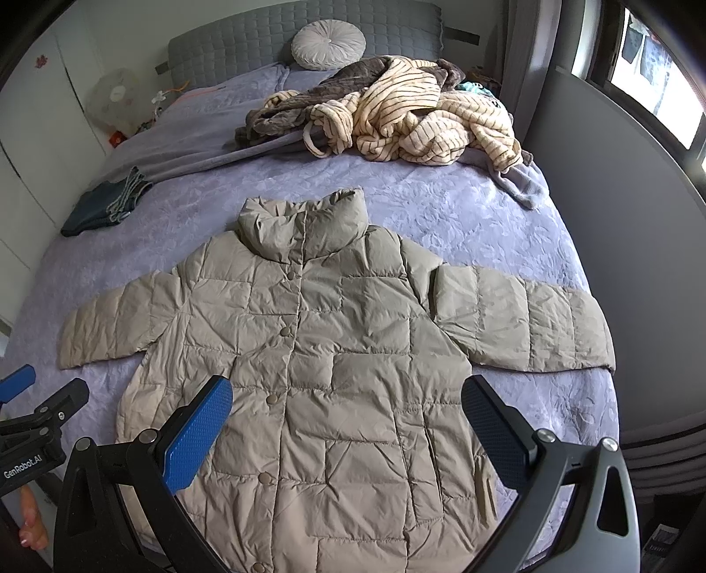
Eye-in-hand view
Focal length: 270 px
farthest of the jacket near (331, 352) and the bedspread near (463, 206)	the bedspread
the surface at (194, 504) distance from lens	22 cm
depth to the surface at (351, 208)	41 cm
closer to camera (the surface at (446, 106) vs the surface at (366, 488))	the surface at (366, 488)
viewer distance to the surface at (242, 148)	63 cm
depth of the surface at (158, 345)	37 cm
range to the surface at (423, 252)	42 cm
